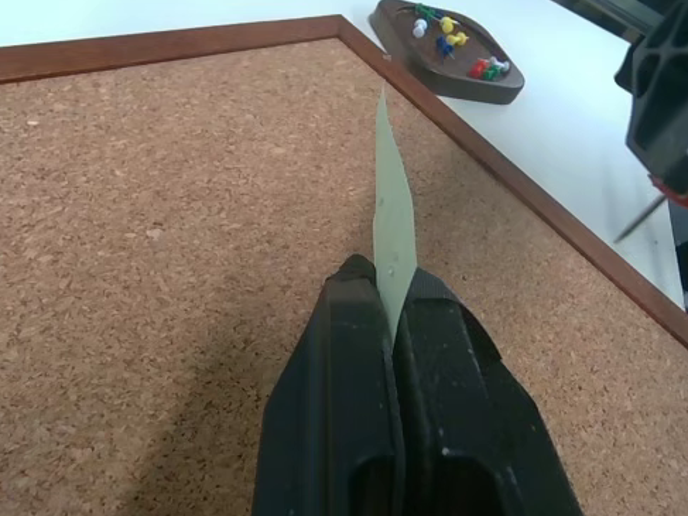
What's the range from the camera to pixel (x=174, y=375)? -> about 14.0 cm
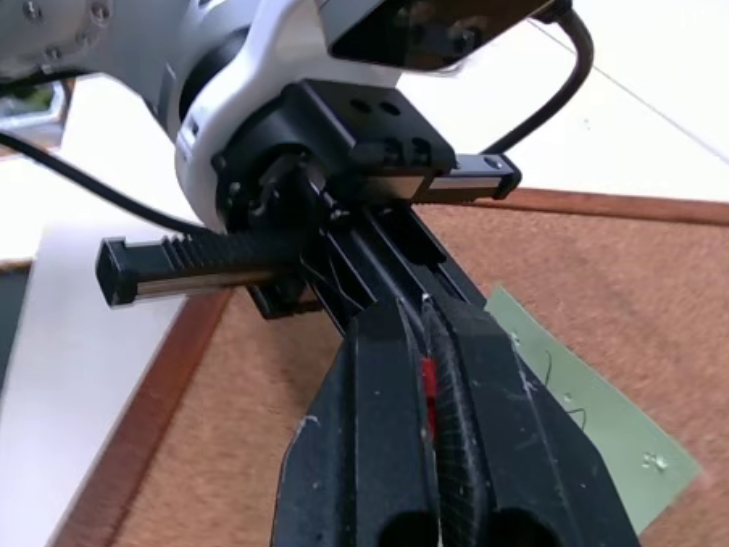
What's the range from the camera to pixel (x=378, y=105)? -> about 16.1 cm
